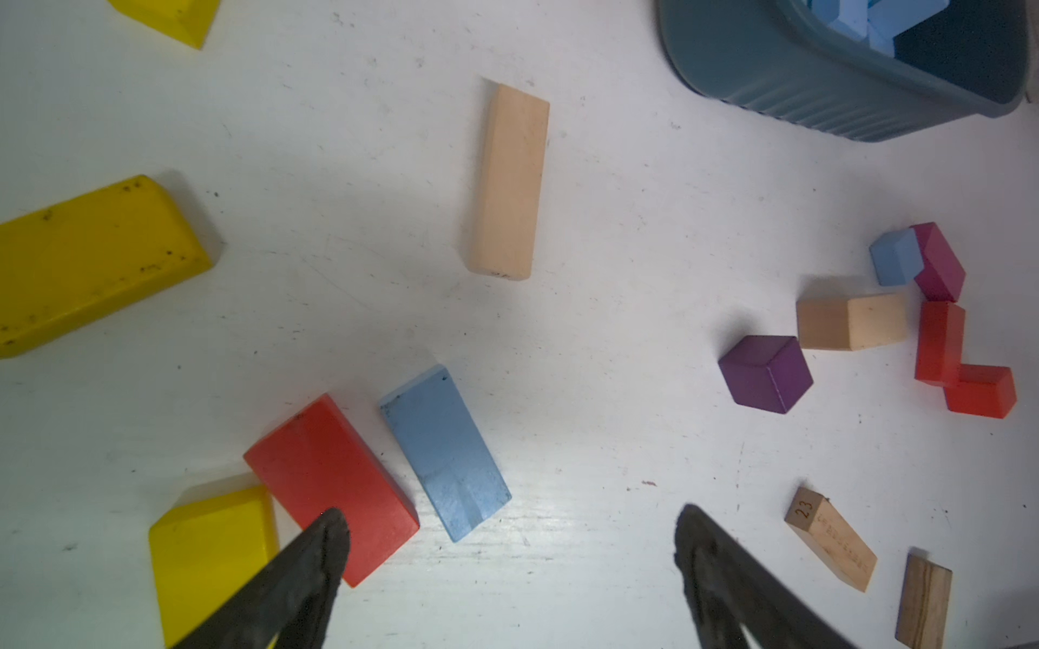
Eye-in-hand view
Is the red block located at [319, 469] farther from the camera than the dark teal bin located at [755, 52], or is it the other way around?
dark teal bin

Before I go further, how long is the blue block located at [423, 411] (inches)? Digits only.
2.4

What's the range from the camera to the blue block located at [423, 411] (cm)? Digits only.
14.0

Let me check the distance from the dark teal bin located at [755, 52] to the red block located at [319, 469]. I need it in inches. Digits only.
9.9

